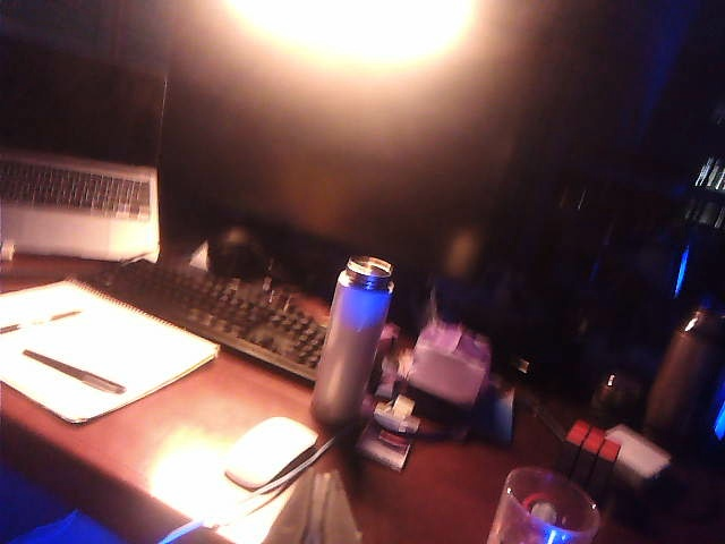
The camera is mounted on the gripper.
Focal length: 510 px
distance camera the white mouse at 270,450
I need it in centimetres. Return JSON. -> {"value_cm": 54.6}
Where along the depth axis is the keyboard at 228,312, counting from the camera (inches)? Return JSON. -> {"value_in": 31.7}
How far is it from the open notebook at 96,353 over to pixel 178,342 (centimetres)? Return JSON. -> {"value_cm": 10.2}
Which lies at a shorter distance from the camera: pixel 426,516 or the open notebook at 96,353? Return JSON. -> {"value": "pixel 426,516"}
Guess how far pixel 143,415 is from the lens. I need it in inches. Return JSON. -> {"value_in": 22.5}
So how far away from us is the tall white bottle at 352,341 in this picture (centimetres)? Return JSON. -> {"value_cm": 61.1}
